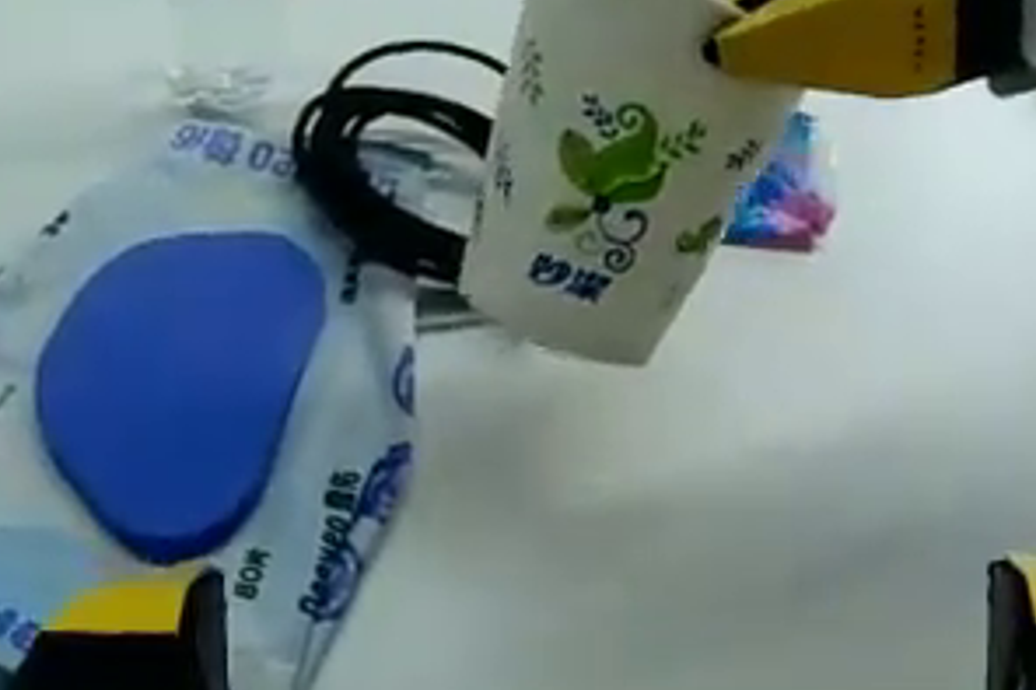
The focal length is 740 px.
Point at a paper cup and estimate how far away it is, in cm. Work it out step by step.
Location: (593, 197)
Edge pixels: (491, 132), (738, 197)
Size in the image = √((738 - 491)² + (197 - 132)²) = 255 px
Real size ≈ 5.7 cm
Depth = focal length × real size / size in the image = 740 × 5.7 / 255 = 16.5 cm
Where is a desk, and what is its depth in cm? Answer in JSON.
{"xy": [722, 555], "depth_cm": 20.4}
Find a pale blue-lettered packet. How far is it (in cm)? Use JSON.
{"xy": [145, 415], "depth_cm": 16.1}
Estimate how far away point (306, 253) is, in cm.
22.4
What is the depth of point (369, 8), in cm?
39.7
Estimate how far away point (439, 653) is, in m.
0.16
